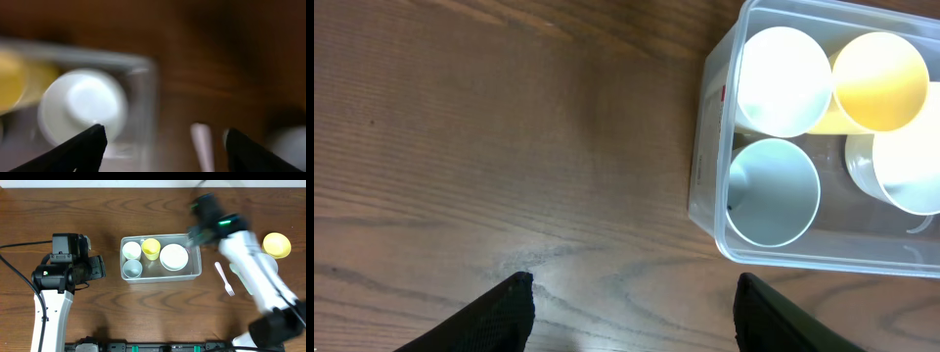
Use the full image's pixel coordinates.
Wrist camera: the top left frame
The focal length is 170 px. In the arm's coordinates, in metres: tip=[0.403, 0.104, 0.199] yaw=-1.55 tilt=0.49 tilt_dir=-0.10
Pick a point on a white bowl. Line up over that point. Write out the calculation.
White bowl: at (83, 110)
Spot straight below the gripper: (157, 103)
Error right in the picture ≈ -0.128 m
Error up in the picture ≈ -0.010 m
Picture right, in the arm's axes = (cos(yaw), sin(yaw)) = (cos(-1.55), sin(-1.55)) = (0.021, -1.000)
Picture up, in the arm's axes = (-sin(yaw), cos(yaw)) = (1.000, 0.021)
Move = error right × picture right + error up × picture up = -0.128 × (0.021, -1.000) + (-0.010) × (1.000, 0.021) = (-0.013, 0.128) m
Goal = tip + move = (0.403, 0.104) + (-0.013, 0.128) = (0.390, 0.232) m
Distance to move = √((-0.013)² + 0.128²) = 0.129 m
Already lined up (within 0.02 m)? 0.129 ≥ 0.02, so no
